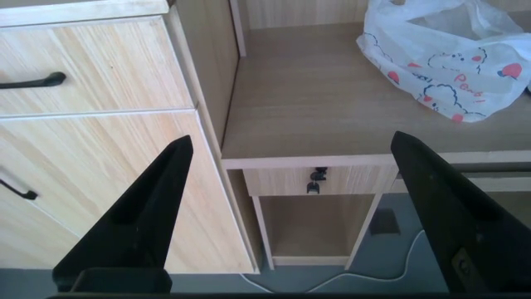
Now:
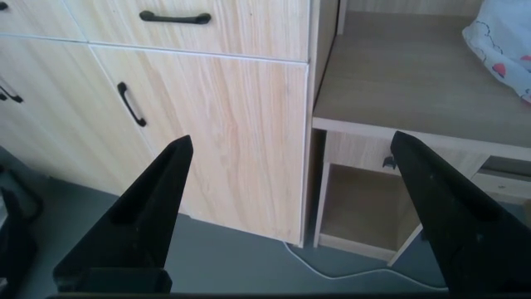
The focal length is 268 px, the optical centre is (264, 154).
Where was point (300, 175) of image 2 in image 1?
[230, 213]
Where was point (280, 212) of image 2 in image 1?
[224, 249]
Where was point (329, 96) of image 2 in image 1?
[238, 129]
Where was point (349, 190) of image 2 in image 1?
[295, 204]
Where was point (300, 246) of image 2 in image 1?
[257, 272]
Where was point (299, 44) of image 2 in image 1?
[179, 90]
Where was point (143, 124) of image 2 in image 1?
[33, 196]
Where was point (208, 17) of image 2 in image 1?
[61, 76]
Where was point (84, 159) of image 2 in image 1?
out of view
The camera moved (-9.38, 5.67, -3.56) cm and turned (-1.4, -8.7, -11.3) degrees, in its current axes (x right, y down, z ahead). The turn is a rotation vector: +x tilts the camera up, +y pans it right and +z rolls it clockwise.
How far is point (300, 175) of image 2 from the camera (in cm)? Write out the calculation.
Same point in image 1: (230, 213)
Lens distortion: small
Without the rotation = (230, 213) rotated by (1.4, 8.7, 11.3) degrees = (261, 202)
Disparity in x = 261 - 300 = -39 px
Pixels from centre = 261 - 264 = -3 px
Depth = (focal length × move right - pixels from centre × move ahead) / disparity = (268 × (-9.38) - (-3) × (-3.56)) / (-39) = (-2513.84 - 10.68) / (-39) = -2524.52 / (-39) = 64.7 cm
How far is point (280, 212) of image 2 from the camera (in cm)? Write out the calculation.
Same point in image 1: (224, 249)
Lens distortion: small
Without the rotation = (224, 249) rotated by (1.4, 8.7, 11.3) degrees = (248, 235)
Disparity in x = 248 - 280 = -32 px
Pixels from centre = 248 - 264 = -16 px
Depth = (focal length × move right - pixels from centre × move ahead) / disparity = (268 × (-9.38) - (-16) × (-3.56)) / (-32) = (-2513.84 - 56.96) / (-32) = -2570.8 / (-32) = 80.3 cm
